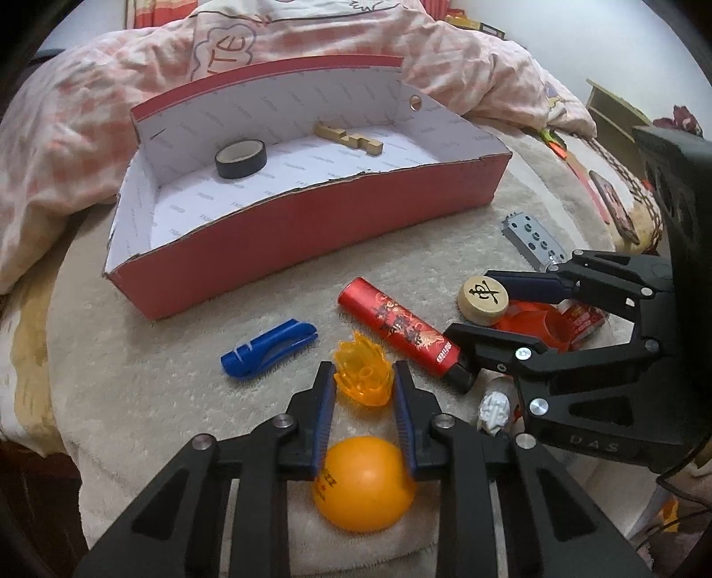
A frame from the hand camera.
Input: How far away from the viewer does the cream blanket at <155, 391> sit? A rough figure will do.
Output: 11cm
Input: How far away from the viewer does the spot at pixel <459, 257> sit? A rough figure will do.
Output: 18cm
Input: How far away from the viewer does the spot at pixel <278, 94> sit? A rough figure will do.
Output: 20cm
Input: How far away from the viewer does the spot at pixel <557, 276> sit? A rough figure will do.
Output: 13cm
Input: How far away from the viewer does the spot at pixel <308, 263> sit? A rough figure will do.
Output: 16cm
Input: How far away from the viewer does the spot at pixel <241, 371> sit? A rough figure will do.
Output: 12cm
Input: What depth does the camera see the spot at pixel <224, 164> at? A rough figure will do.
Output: 19cm
